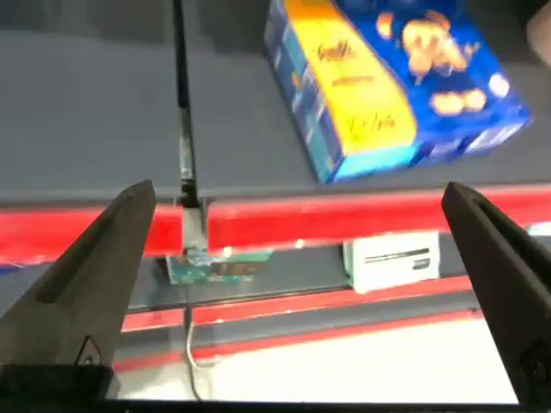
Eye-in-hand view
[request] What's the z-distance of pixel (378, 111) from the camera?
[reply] 249 mm.
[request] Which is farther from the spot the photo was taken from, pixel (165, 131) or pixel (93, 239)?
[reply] Pixel (165, 131).
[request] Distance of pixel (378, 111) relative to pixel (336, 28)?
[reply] 73 mm.
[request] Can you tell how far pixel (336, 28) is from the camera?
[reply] 270 mm.
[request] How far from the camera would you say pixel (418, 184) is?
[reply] 291 mm.
